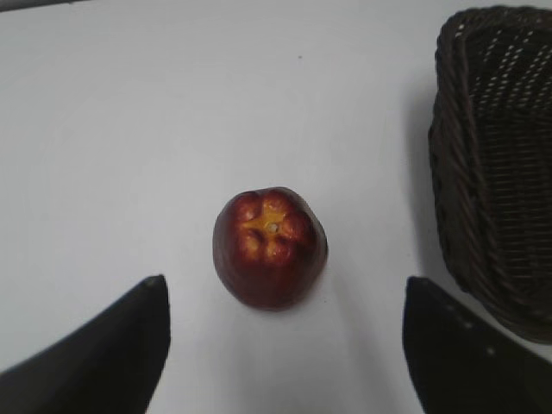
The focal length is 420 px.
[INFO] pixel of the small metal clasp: not visible
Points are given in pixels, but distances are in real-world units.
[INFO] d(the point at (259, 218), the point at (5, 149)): 20 cm
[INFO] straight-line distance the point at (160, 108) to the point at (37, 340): 18 cm
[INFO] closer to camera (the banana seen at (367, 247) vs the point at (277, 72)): no banana in this image
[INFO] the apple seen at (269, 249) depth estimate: 23 cm
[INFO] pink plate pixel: no pink plate in view
